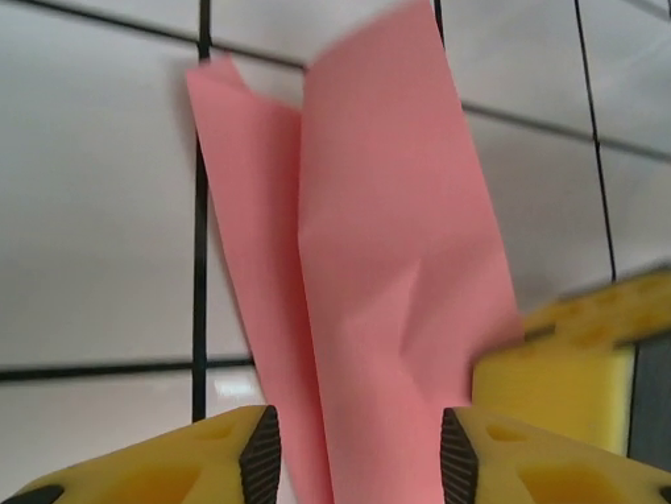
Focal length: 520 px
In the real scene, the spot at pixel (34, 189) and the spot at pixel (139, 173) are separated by 0.026 meters, point to point.
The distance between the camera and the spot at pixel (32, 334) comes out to 0.132 meters.
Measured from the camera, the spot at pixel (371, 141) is 0.138 meters away.
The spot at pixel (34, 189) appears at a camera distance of 0.137 meters.
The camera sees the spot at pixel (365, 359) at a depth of 0.141 meters.
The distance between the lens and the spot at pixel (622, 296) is 0.136 meters.
